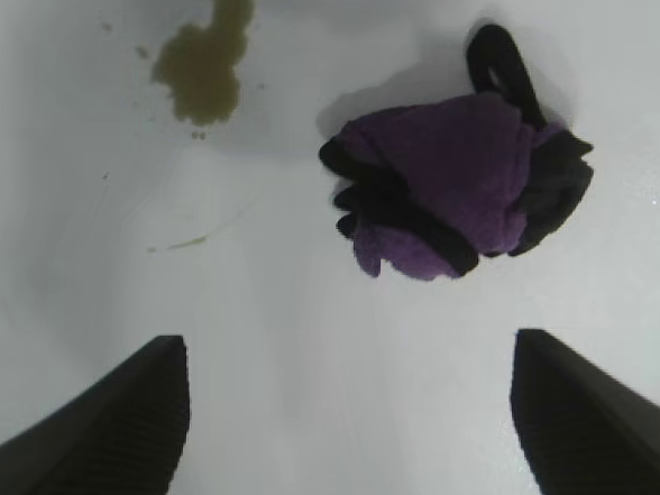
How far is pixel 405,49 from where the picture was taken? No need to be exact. ~215 millimetres
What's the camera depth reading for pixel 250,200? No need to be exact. ~246 millimetres
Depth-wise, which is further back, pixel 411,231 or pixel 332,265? pixel 332,265
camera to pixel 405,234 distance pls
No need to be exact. ~189 millimetres
